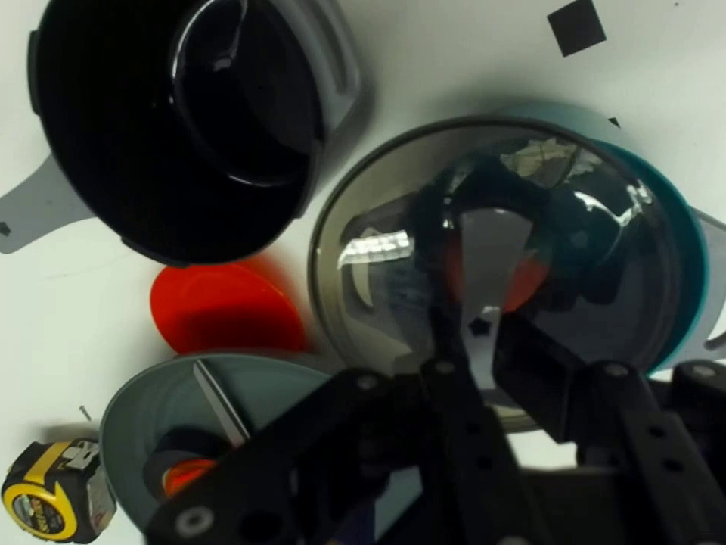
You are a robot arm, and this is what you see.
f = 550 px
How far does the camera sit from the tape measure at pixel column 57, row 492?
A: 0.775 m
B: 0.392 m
B
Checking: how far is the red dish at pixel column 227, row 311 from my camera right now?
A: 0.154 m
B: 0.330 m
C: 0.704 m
B
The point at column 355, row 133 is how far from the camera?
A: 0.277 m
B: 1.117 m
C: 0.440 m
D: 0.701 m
A
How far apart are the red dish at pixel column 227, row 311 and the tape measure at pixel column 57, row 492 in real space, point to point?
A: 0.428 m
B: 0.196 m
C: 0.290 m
B
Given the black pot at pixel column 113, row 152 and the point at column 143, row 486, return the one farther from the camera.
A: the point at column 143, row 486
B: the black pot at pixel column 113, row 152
A
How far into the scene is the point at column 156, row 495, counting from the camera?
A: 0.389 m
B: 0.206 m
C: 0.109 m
A
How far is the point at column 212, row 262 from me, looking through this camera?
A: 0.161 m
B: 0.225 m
B
